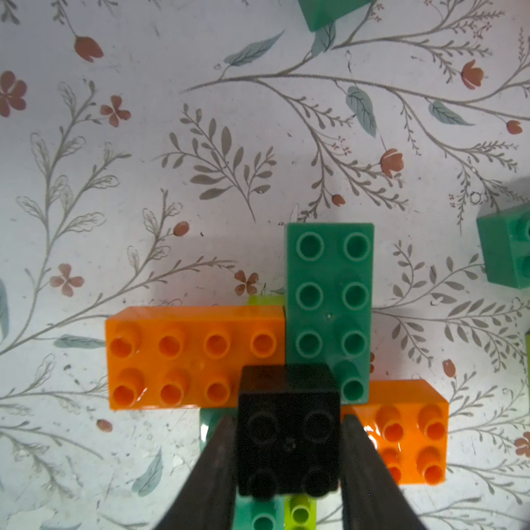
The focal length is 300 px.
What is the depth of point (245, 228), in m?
0.136
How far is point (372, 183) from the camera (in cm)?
13.7
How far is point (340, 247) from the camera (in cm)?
10.2
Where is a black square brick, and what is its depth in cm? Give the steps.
Position in the image: (286, 431)
Endpoints: (237, 432), (339, 432)
Size in pixels = 339 - 237 = 102 px
True size ≈ 3.0 cm
Distance from the camera = focal length · true size / size in pixels = 300 · 3.0 / 102 = 8.8 cm
